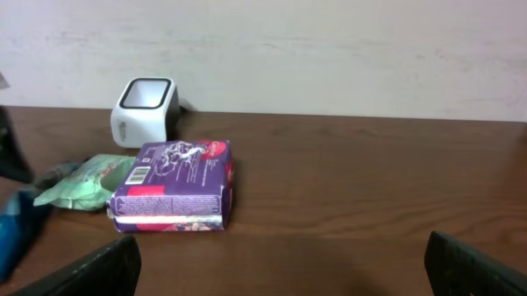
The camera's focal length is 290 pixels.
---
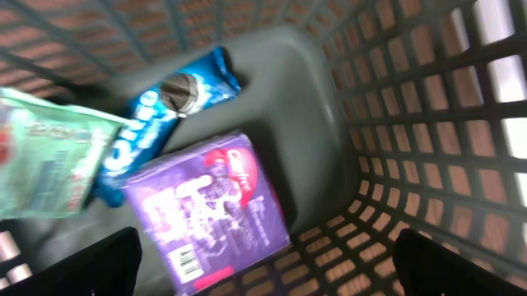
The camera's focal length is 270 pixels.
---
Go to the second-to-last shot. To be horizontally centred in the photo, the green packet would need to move right.
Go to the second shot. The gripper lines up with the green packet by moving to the left.
